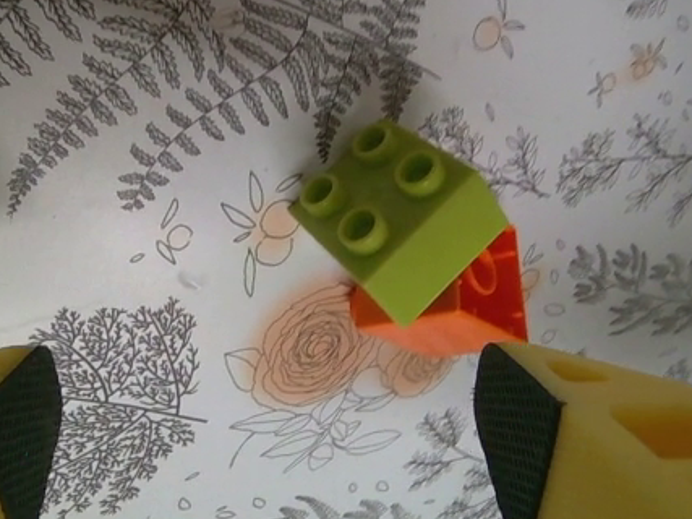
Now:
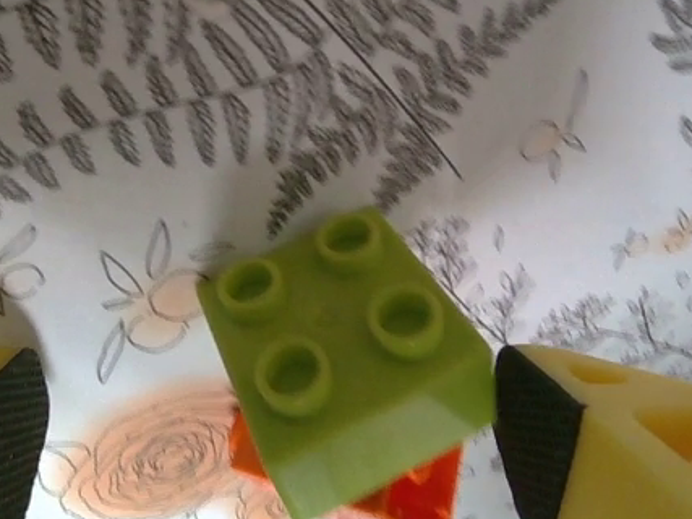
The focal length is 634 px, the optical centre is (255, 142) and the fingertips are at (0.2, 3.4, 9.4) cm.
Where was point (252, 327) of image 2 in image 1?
[330, 218]
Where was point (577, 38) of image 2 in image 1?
out of view
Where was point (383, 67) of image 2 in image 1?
[352, 25]
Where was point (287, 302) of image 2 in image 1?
[348, 195]
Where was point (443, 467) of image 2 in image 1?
[504, 280]
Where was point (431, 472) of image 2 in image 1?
[496, 285]
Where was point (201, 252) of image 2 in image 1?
[283, 184]
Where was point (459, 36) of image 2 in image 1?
out of view
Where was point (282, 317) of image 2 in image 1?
[347, 205]
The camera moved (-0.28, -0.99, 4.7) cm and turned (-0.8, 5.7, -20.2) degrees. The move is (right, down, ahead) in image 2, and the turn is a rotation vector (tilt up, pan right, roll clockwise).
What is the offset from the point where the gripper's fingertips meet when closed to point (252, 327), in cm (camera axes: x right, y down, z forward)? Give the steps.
Same point in image 1: (330, 218)
Lens distortion: small
Corrected for the turn = (330, 218) rotated by (0.8, -5.7, 20.2) degrees = (239, 219)
Shift in y = 219 − 327 = -108 px
Pixels from centre = 219 − 142 = 77 px
Depth = (focal length × move down − pixels from centre × move ahead) / shift = (634 × (-0.99) − 77 × 4.7) / (-108) = (-627.66 − 361.9) / (-108) = -989.56 / (-108) = 9.2 cm
Right of the camera = (x − centre x) × depth / focal length = (252 − 255) × 9.2 / 634 = 0.0 cm
Down from the camera = (y − centre y) × depth / focal length = (327 − 142) × 9.2 / 634 = 2.7 cm
Offset = (right, down, depth) − fingertips = (0.0, 2.7, 9.2) − (0.2, 3.4, 9.4) = (-0.2, -0.7, -0.2) cm
Is that point where the fingertips would close? yes
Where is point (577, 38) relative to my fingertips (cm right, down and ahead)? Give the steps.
Same point in image 1: out of view, so can't triangulate
Estimated depth ≈ 10.0 cm
Right of the camera = (x − centre x) × depth / focal length = (577 − 255) × 10.0 / 634 = 5.1 cm
Down from the camera = (y − centre y) × depth / focal length = (38 − 142) × 10.0 / 634 = -1.6 cm
Offset = (right, down, depth) − fingertips = (5.1, -1.6, 10.0) − (0.2, 3.4, 9.4) = (4.9, -5.0, 0.6) cm
Is that point where the fingertips would close? no
